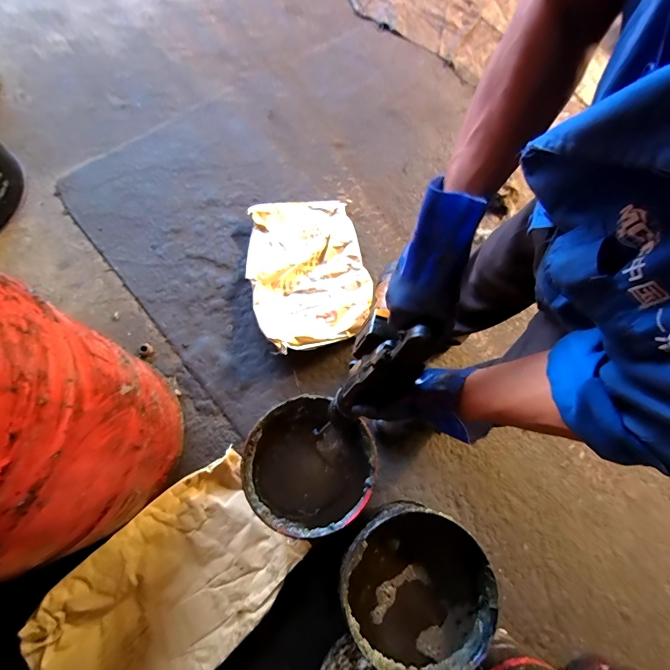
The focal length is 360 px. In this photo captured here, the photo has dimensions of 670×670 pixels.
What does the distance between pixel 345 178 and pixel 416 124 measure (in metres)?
0.559

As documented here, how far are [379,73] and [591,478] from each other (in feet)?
6.956

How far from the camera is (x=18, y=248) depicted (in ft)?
4.691

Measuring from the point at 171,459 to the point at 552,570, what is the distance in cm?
122.8

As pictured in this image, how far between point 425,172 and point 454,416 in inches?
56.87

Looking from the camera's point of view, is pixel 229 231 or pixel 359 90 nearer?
pixel 229 231

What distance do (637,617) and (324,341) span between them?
1293 millimetres

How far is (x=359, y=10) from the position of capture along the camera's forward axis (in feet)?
6.978

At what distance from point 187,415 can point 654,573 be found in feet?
5.498

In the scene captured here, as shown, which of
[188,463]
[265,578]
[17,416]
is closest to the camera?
[17,416]

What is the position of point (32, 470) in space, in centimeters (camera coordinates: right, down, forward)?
(-44.1, 19.7, 52.9)

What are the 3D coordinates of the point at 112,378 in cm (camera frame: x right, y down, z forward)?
(-46.9, 9.1, 76.5)

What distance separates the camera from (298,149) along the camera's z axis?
1.673m

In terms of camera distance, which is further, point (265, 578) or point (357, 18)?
point (357, 18)

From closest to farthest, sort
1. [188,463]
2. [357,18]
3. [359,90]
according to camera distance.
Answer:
[188,463] < [359,90] < [357,18]

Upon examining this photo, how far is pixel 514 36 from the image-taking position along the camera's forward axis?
344 mm

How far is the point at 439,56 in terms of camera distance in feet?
6.608

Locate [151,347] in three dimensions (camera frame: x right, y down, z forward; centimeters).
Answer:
(-63.7, 4.2, 126.0)

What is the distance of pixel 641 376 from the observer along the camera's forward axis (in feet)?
0.806

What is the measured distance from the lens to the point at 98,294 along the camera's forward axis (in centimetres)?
133.7

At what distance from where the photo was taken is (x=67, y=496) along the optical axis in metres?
0.640

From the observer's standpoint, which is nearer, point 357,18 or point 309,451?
point 309,451

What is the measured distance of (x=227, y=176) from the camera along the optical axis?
63.25 inches
